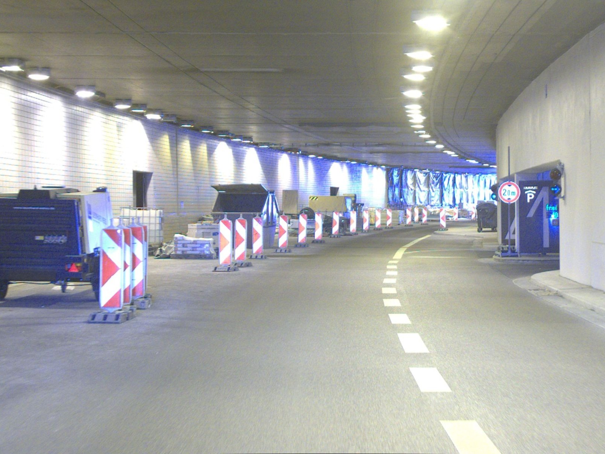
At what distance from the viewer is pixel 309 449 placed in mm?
8085

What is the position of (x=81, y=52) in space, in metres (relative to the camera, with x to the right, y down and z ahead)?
(-4.34, -3.40, 25.53)

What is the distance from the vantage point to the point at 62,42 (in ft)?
78.2

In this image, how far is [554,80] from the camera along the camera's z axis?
2812 centimetres

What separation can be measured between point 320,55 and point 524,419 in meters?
17.1

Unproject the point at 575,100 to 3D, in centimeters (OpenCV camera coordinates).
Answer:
(530, -245, 2510)

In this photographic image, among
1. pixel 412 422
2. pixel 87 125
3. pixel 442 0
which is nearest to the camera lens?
pixel 412 422

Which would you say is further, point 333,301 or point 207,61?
point 207,61

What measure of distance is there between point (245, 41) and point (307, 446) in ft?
51.9

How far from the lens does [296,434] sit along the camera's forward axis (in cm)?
866

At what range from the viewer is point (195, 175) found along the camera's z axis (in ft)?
160

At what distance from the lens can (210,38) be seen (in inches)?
898

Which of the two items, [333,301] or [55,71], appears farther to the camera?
[55,71]

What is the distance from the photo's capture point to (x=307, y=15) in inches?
787

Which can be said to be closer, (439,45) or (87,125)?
(439,45)

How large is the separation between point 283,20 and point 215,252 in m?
16.6

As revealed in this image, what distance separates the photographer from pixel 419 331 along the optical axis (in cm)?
1567

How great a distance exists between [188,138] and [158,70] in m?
19.3

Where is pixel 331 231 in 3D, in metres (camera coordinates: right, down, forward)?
(1.15, 0.18, 51.43)

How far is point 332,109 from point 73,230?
71.6 ft

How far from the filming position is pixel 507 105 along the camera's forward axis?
3837cm

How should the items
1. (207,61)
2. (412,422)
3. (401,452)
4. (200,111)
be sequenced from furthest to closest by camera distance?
(200,111), (207,61), (412,422), (401,452)

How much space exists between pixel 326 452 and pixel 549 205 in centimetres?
2856
